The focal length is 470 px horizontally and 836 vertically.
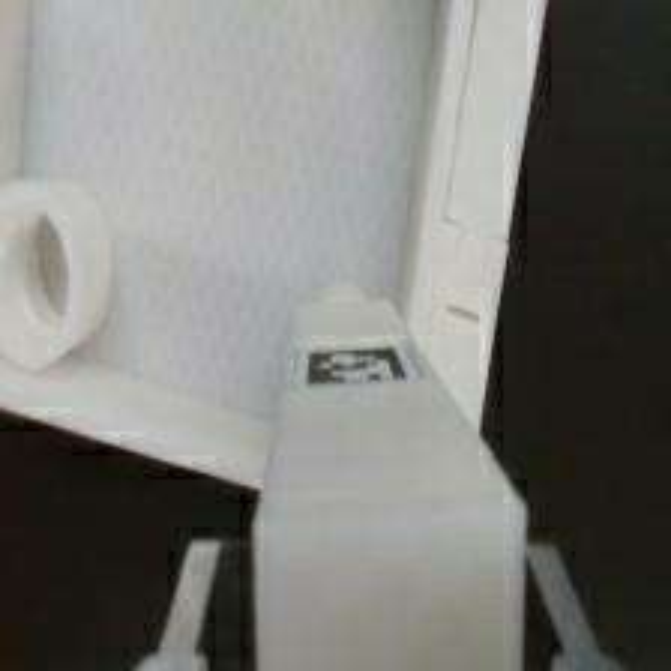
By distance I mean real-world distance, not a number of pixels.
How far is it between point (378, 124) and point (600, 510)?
124 mm

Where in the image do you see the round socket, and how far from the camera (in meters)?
[37, 271], 0.167 meters

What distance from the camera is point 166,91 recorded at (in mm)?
169

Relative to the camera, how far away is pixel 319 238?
0.576 feet

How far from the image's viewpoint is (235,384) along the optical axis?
18.0 centimetres

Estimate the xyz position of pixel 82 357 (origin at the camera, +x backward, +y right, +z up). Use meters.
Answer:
(-0.175, -0.095, -0.006)

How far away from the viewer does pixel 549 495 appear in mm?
190

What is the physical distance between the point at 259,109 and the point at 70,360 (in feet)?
0.275

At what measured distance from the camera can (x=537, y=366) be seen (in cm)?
18.5

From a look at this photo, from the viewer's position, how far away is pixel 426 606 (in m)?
0.061

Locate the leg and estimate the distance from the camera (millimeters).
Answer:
(375,510), 60 millimeters

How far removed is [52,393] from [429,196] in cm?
12.7

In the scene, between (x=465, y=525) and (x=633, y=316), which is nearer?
(x=465, y=525)

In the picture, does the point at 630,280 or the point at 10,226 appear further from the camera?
the point at 630,280

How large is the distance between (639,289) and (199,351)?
0.554 feet

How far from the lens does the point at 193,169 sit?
0.172 meters

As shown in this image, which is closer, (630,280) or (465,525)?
(465,525)

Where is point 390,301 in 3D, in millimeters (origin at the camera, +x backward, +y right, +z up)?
(-177, 19, 6)

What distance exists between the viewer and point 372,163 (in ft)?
0.569
